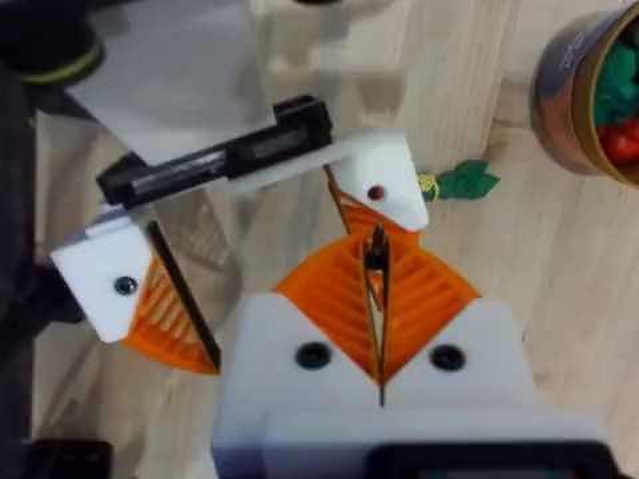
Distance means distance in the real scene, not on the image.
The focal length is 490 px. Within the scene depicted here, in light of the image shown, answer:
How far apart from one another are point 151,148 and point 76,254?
71mm

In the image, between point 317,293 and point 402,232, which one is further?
point 402,232

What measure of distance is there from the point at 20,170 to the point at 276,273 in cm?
101.6

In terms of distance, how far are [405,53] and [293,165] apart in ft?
0.741

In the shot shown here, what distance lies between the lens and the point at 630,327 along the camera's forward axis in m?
0.487

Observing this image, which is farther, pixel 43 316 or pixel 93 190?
pixel 93 190

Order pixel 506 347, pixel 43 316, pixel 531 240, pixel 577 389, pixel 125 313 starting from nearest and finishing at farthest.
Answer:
pixel 506 347 < pixel 125 313 < pixel 43 316 < pixel 531 240 < pixel 577 389

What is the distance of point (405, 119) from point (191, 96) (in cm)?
27.0

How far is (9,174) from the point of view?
1.197 metres

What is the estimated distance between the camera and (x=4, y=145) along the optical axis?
46.36 inches

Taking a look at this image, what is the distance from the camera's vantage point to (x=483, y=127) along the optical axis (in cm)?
41.2

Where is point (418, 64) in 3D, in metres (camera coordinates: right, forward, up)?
(0.082, 0.392, 0.144)

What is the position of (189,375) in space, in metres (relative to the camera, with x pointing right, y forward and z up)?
(-0.117, 0.461, -0.125)

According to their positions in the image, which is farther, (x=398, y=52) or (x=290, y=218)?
(x=290, y=218)

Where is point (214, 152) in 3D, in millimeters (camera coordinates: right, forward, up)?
(-44, 210, 37)

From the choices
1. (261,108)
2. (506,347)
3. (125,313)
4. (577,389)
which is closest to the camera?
(506,347)

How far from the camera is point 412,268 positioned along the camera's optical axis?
0.576ft

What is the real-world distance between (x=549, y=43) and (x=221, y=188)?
0.992 feet

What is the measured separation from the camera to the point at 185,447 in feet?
1.588

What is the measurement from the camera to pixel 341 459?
0.099 metres

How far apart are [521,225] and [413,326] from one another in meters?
0.331

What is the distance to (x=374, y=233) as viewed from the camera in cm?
18.9

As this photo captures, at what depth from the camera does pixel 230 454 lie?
11.9 centimetres
